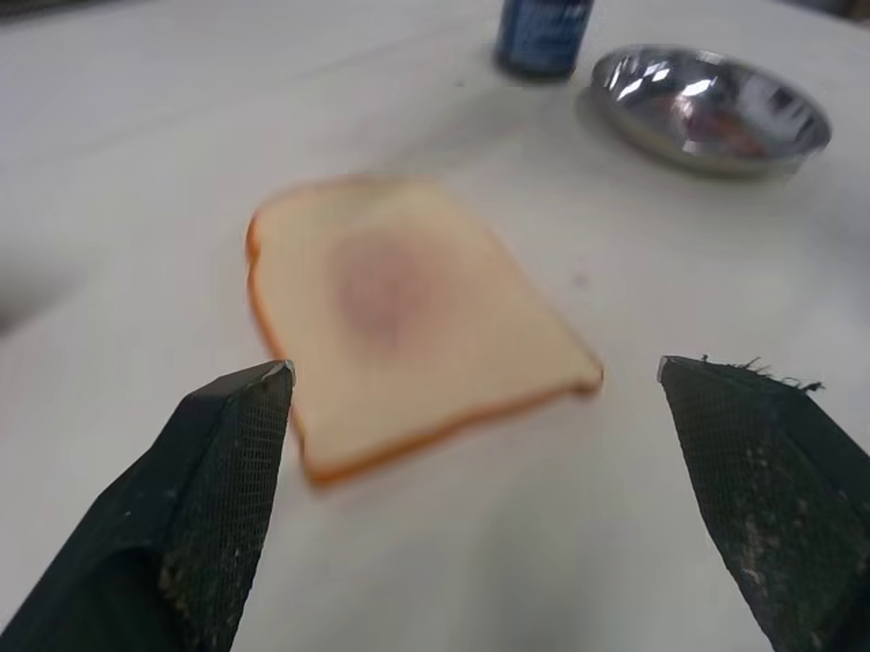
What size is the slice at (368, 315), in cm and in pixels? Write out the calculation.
Physical size ≈ 10.8 cm
Opposite edges: (269, 350), (517, 264)
Size in the image = √((517 − 269)² + (350 − 264)²) = 262 px
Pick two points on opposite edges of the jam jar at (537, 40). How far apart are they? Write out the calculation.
Physical size ≈ 5.4 cm
Opposite edges: (496, 40), (581, 40)
Size in the image = 581 − 496 = 85 px
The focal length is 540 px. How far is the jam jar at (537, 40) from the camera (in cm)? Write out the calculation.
Depth = focal length × physical size / size in the image = 540 × 5.4 / 85 = 34.3 cm
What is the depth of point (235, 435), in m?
0.07
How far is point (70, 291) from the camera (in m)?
0.21
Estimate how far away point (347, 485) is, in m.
0.17
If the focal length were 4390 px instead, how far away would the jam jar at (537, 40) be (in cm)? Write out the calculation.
Depth = focal length × physical size / size in the image = 4390 × 5.4 / 85 = 278.9 cm
